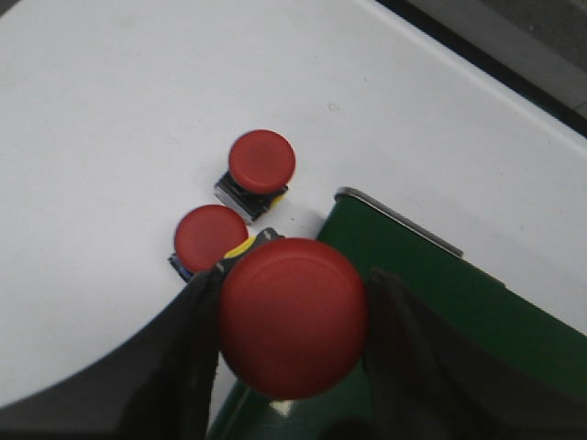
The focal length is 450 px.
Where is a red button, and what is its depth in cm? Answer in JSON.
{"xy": [292, 316], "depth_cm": 11.1}
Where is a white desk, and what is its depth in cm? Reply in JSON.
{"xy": [111, 120], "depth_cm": 31.4}
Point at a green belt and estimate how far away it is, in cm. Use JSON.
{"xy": [460, 299], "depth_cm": 25.8}
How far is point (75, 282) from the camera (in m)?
0.279
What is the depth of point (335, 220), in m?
0.259
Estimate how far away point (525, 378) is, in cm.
7.3
